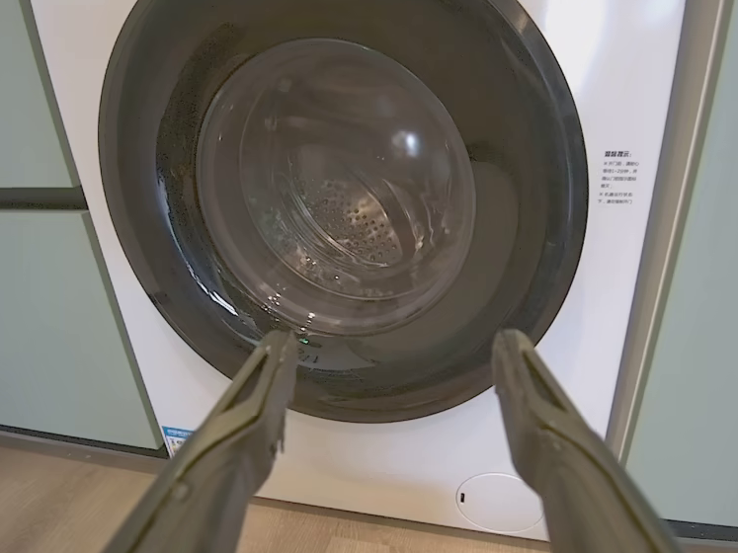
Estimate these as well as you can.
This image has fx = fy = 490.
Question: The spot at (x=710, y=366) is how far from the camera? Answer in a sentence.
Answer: The spot at (x=710, y=366) appears at a camera distance of 50.2 cm.

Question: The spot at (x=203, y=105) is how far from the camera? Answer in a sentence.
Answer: The spot at (x=203, y=105) has a depth from the camera of 49.2 cm.

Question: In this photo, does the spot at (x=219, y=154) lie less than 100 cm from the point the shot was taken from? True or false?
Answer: true

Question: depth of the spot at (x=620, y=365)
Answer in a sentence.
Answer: Judging by eye, the spot at (x=620, y=365) is 52.3 cm from the camera.

